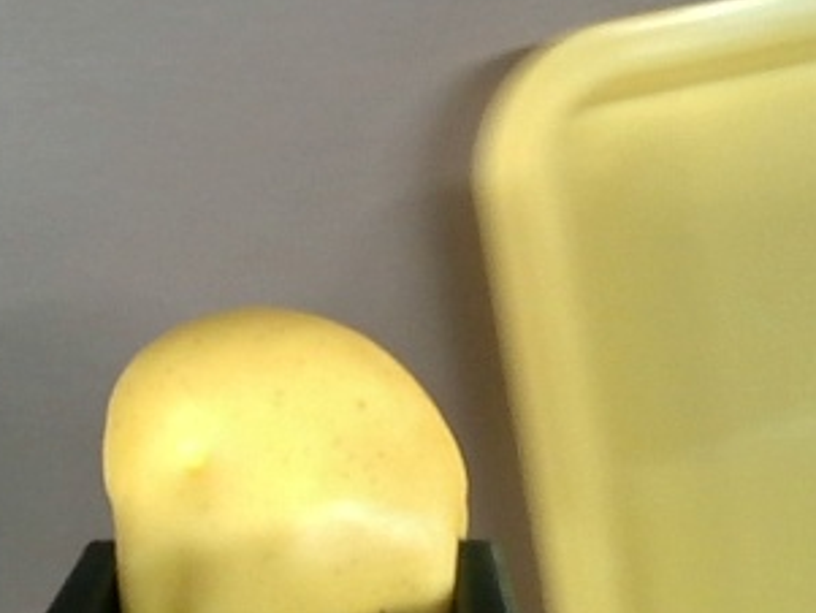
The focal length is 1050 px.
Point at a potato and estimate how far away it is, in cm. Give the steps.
Location: (288, 560)
Endpoints: (120, 596), (451, 596)
Span in the image = 451 - 120 = 331 px
Real span ≈ 4.5 cm
Distance from the camera = focal length · real span / span in the image = 1050 · 4.5 / 331 = 14.3 cm
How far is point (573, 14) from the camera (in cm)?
28.7
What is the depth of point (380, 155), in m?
0.292
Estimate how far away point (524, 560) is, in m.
0.317
